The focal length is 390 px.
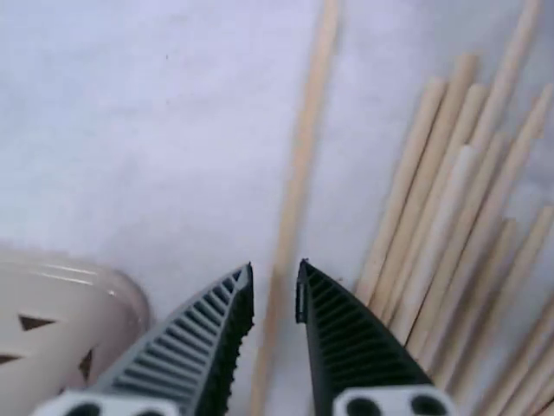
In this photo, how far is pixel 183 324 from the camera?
10.1 centimetres

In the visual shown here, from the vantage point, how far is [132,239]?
0.468 feet

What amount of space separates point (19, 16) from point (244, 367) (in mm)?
145

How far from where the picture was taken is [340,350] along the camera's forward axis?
93mm

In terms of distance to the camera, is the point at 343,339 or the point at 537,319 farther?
the point at 537,319

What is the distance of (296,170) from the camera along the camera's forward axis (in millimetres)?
129

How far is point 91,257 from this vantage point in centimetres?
14.7

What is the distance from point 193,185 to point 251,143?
0.025 m

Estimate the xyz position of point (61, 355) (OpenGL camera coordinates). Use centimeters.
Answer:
(-6.3, -4.3, -11.4)

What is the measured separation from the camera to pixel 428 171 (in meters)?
0.125

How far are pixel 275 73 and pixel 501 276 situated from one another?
10.2 centimetres

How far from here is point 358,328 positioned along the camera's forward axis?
99mm

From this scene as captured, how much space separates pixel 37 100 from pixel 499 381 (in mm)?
194

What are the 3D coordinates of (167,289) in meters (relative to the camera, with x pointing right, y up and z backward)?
(-0.042, -0.030, -0.149)

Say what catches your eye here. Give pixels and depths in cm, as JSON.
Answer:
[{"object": "single stick", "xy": [305, 147], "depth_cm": 12.6}]

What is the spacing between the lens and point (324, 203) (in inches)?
5.19

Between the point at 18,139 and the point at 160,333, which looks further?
the point at 18,139
